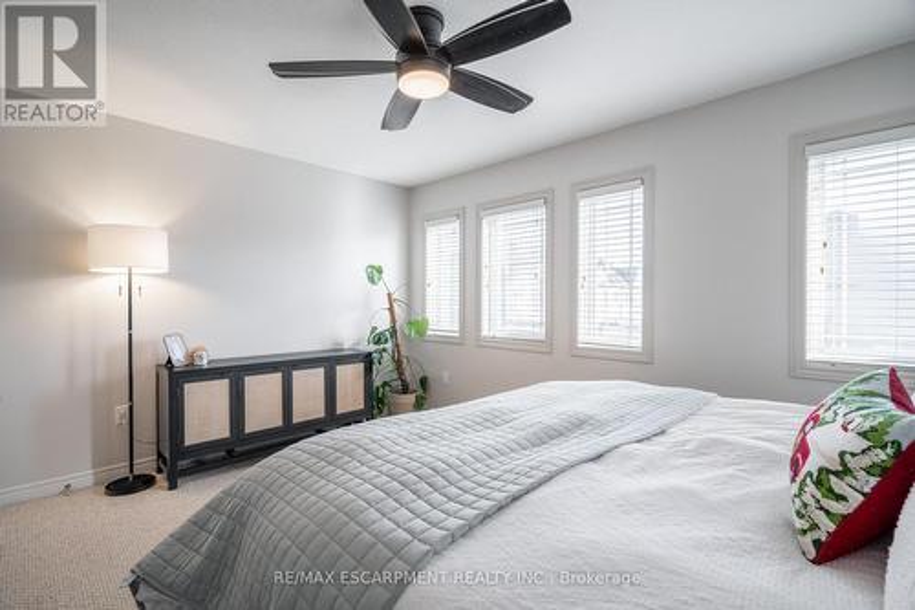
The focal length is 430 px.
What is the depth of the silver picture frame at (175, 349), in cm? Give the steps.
Opposite edges: (175, 333), (175, 366)
Real size ≈ 24.2 cm
Size in pixels = 366 − 333 = 33 px
Depth = focal length × real size / size in pixels = 430 × 24.2 / 33 = 315.3 cm
